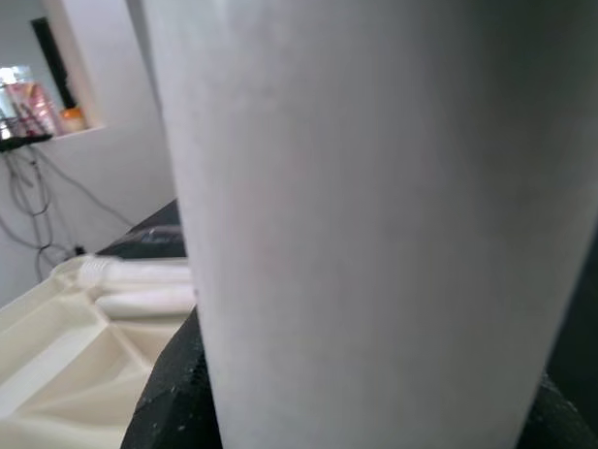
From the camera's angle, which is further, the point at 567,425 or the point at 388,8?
the point at 567,425

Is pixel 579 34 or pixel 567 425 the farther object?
pixel 567 425

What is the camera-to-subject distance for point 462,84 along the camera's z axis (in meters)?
0.04

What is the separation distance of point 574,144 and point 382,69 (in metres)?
0.02

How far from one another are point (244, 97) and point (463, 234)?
0.099 ft

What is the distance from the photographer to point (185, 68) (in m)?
0.05

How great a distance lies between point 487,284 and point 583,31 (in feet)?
0.10

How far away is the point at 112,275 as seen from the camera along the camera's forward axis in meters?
0.43

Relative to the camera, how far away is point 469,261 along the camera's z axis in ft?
0.16

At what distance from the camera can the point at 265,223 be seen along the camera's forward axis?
0.05 m

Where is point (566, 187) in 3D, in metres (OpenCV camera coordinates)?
(0.032, -0.004, 0.047)

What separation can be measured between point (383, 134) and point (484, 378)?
0.04 meters

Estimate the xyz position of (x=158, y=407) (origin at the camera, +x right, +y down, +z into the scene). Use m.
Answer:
(-0.022, 0.028, 0.060)

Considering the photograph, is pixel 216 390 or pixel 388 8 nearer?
pixel 388 8

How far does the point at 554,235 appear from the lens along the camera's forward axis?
0.05 metres

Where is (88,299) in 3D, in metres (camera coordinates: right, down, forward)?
(-0.218, 0.077, 0.406)

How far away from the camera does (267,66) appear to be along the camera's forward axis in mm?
43

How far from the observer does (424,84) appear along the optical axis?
4.1 cm

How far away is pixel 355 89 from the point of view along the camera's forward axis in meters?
0.04

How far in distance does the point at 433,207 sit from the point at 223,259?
29 mm
